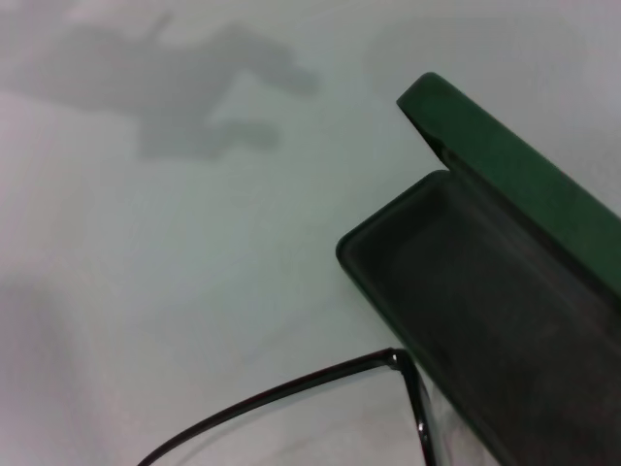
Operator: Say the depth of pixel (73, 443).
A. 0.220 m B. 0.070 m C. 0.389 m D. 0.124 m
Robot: A
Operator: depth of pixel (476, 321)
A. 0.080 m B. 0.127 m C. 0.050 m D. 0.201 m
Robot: D
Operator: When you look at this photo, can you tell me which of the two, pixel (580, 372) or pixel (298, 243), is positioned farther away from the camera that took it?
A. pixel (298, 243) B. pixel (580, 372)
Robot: A
